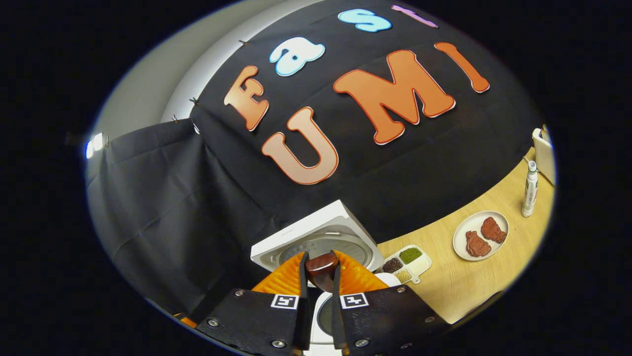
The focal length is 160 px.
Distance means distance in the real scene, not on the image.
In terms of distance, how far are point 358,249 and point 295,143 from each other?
519mm

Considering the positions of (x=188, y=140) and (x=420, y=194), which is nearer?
(x=420, y=194)

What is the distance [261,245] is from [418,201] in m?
0.594

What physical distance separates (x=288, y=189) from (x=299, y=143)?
0.274 meters

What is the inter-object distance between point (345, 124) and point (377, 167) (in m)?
0.212

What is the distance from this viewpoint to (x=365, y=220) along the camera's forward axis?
2.248ft

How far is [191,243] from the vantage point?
0.433 metres

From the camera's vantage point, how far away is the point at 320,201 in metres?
0.724

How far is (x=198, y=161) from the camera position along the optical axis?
697 mm

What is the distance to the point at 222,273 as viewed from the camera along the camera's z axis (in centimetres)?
44.9

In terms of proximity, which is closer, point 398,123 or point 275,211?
point 398,123

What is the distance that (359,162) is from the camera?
0.569 meters

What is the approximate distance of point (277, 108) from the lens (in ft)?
1.885

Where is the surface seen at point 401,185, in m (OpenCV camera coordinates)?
(0.316, 0.016, 0.549)

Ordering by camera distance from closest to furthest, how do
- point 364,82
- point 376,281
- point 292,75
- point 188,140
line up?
point 376,281 < point 364,82 < point 292,75 < point 188,140

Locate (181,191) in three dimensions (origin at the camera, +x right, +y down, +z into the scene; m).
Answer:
(-0.637, 0.051, 0.537)

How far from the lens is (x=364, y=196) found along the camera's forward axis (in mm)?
630

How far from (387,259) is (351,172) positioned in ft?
1.258

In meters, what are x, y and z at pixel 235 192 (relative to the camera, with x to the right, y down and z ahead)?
(-0.448, 0.065, 0.780)

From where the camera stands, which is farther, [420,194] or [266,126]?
[266,126]

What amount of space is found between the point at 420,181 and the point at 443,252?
30.9 centimetres

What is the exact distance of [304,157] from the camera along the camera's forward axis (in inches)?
25.36

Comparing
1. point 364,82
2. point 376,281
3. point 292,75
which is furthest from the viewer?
point 292,75
